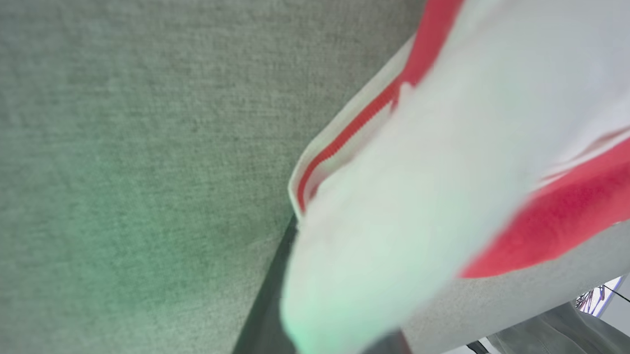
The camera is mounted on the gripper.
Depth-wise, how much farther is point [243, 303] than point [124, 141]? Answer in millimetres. by 38 mm
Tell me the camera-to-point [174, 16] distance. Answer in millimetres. Around 54 mm.
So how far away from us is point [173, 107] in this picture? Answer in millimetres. Somewhere near 62 mm.
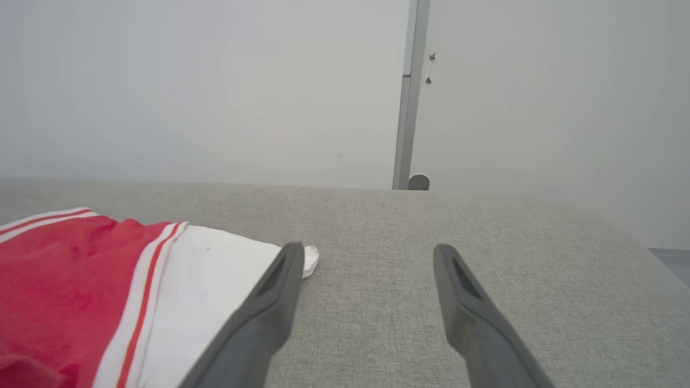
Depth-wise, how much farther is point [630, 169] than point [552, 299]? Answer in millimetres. by 360 mm
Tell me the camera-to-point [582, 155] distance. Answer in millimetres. Around 581 mm.
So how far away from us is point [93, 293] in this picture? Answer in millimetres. Somewhere near 219 mm.
